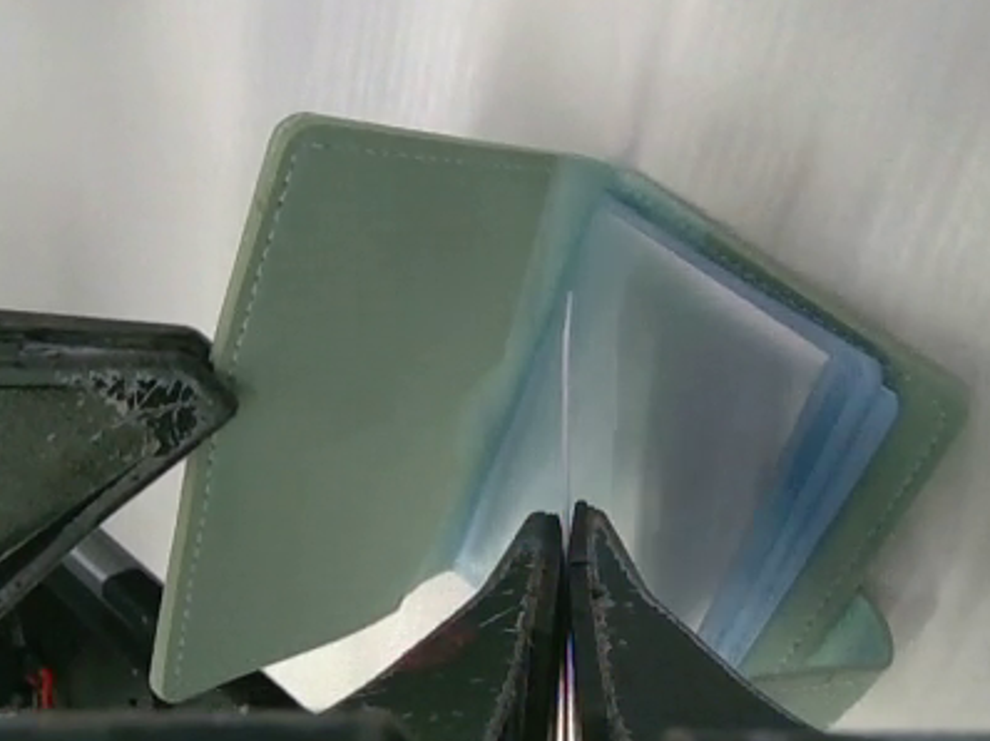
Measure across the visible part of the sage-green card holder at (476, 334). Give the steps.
True size ≈ 11.1 cm
Opposite edges: (240, 407), (901, 509)
Apparent size = √((901 - 240)² + (509 - 407)²) = 669 px
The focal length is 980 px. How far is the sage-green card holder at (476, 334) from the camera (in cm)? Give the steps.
Distance from the camera = focal length · true size / apparent size = 980 · 11.1 / 669 = 16.3 cm
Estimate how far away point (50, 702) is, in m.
0.369
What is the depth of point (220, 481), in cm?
15.6
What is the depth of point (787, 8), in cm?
16.9
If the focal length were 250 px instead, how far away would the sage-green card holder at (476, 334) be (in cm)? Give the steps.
Distance from the camera = focal length · true size / apparent size = 250 · 11.1 / 669 = 4.1 cm
